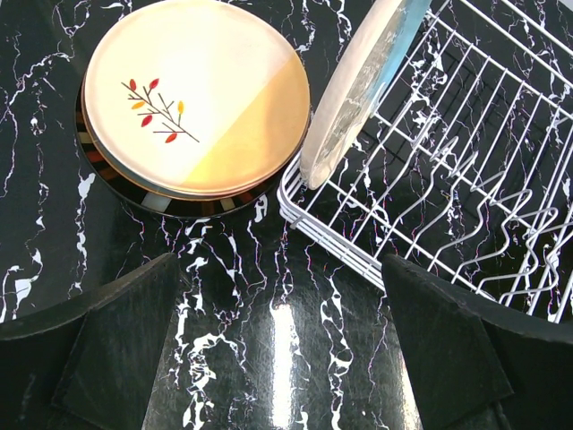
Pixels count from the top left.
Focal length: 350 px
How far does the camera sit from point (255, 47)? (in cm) Roughly 35.3 centimetres from the viewpoint.
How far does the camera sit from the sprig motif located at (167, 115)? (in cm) Roughly 32.2 centimetres from the viewpoint.
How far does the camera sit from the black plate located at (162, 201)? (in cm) Roughly 33.0 centimetres from the viewpoint.
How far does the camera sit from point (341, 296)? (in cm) Roughly 37.9 centimetres from the viewpoint.
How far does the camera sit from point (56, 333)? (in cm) Roughly 6.8 centimetres from the viewpoint.
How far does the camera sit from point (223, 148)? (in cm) Roughly 32.6 centimetres from the viewpoint.
